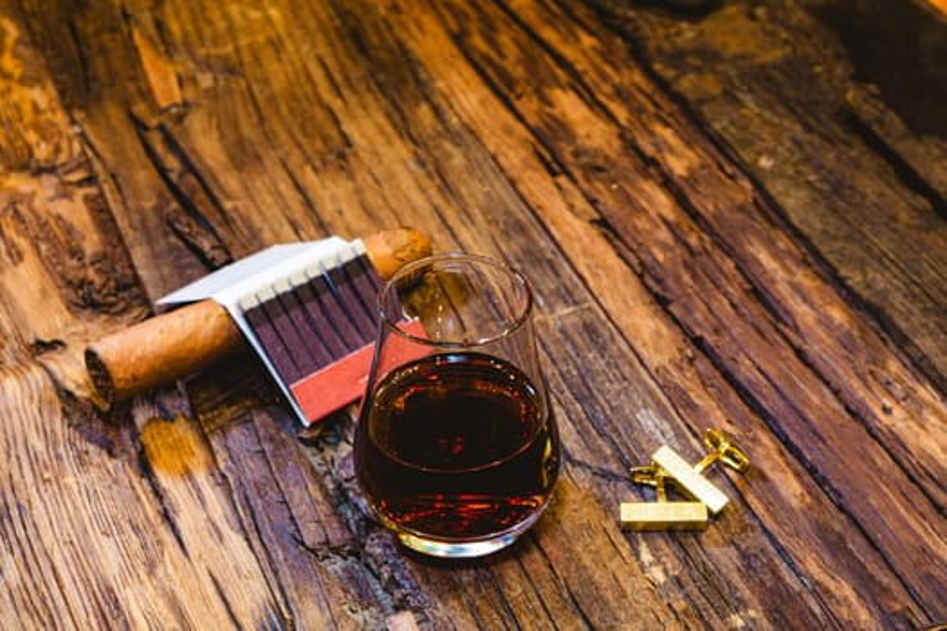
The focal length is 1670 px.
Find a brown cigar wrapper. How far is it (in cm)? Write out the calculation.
Pixel: (204, 332)
Opposite edges: (92, 379), (428, 238)
Span in pixels = √((428 - 92)² + (379 - 238)²) = 364 px
True span ≈ 13.9 cm
Depth = focal length · true span / span in pixels = 1670 · 13.9 / 364 = 63.8 cm
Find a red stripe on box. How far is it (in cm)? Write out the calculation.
Pixel: (343, 379)
Opposite edges: (300, 406), (422, 329)
Span in pixels = √((422 - 300)² + (406 - 329)²) = 144 px
True span ≈ 5.5 cm
Depth = focal length · true span / span in pixels = 1670 · 5.5 / 144 = 63.8 cm
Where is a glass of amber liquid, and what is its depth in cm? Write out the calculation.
Pixel: (457, 410)
Opposite edges: (453, 255), (457, 554)
Span in pixels = √((457 - 453)² + (554 - 255)²) = 299 px
True span ≈ 10.1 cm
Depth = focal length · true span / span in pixels = 1670 · 10.1 / 299 = 56.4 cm
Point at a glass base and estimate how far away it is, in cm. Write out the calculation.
Pixel: (466, 545)
Opposite edges: (406, 547), (538, 518)
Span in pixels = √((538 - 406)² + (547 - 518)²) = 135 px
True span ≈ 4.6 cm
Depth = focal length · true span / span in pixels = 1670 · 4.6 / 135 = 56.9 cm
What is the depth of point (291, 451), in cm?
62.9
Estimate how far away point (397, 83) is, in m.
0.827
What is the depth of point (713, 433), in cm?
62.7
